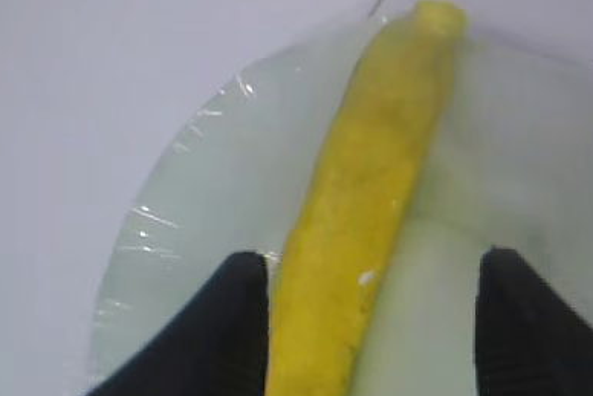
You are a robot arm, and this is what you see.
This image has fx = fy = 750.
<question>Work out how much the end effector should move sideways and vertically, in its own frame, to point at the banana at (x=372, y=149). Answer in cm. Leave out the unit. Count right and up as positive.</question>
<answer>(0.2, -3.7)</answer>
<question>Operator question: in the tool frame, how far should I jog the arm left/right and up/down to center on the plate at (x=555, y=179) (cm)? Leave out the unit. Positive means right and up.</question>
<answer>(6.9, -5.1)</answer>
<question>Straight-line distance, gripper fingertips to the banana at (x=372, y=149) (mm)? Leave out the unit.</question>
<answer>147</answer>
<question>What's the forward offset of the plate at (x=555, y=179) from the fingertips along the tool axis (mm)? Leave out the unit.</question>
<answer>147</answer>
